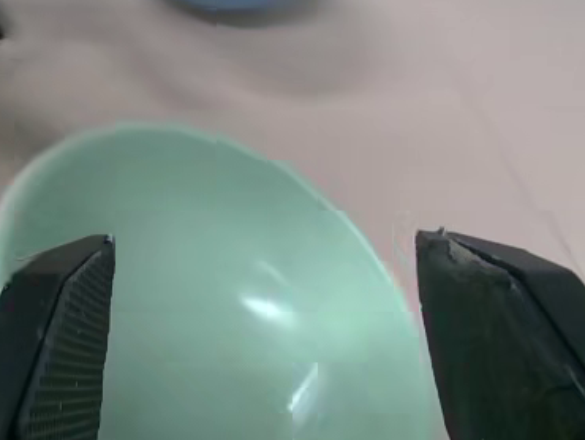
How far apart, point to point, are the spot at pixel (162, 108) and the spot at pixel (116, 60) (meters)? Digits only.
0.035
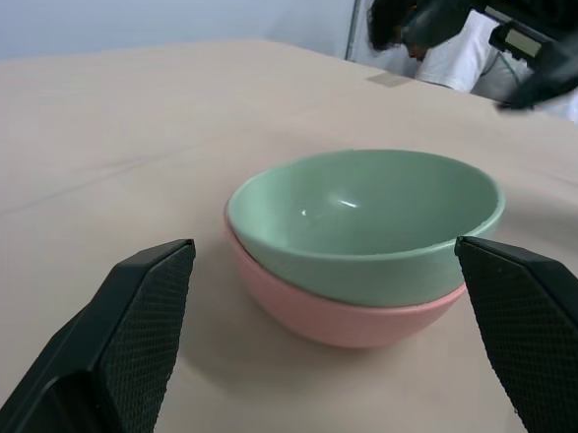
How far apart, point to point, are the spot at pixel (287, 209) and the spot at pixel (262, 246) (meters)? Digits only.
0.083
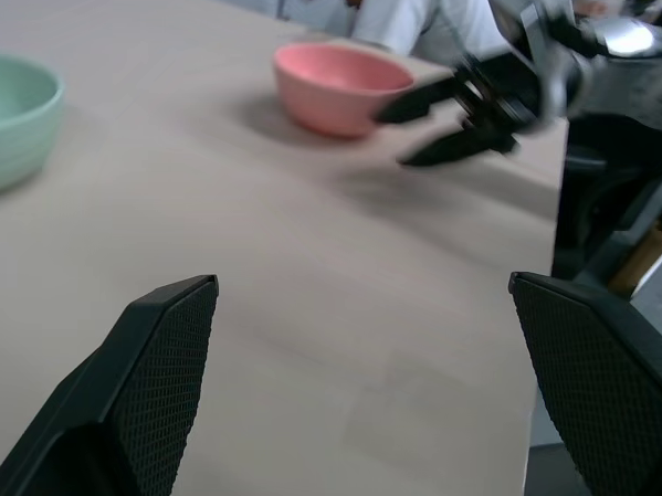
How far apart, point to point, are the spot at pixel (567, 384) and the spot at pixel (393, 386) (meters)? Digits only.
0.130
